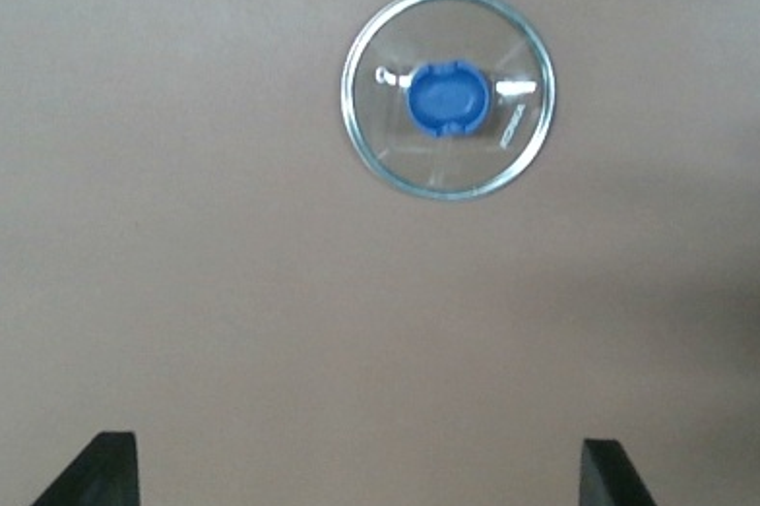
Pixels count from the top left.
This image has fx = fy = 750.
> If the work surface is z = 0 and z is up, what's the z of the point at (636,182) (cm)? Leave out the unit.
0.0
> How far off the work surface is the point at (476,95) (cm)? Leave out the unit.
5.6
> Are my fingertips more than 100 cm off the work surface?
nope
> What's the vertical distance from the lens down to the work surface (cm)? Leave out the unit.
62.3
